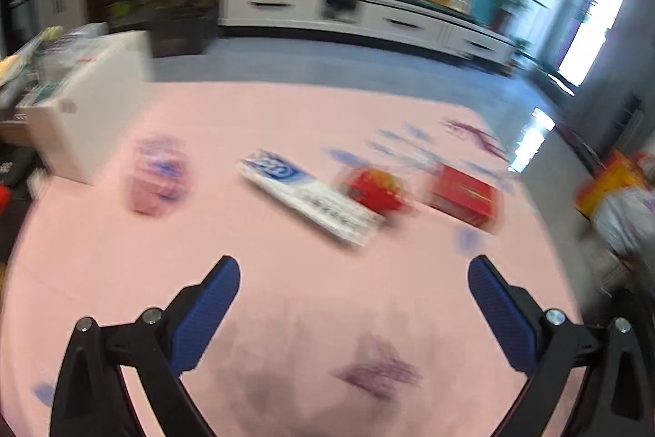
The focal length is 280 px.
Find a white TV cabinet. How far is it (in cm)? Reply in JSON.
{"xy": [364, 14], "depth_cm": 154.3}
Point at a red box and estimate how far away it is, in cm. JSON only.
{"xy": [464, 193], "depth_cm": 30.8}
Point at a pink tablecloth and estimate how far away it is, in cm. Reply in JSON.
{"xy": [273, 296], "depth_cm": 21.2}
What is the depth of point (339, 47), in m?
1.65
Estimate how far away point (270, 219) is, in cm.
26.2
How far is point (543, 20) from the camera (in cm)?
183.7
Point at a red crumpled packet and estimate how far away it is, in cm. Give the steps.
Position in the image: (375, 187)
Opposite edges: (347, 173), (409, 207)
Size in pixels = √((409 - 347)² + (207 - 173)²) = 71 px
Physical size ≈ 7.1 cm
Distance from the camera = focal length × physical size / size in pixels = 280 × 7.1 / 71 = 28.0 cm
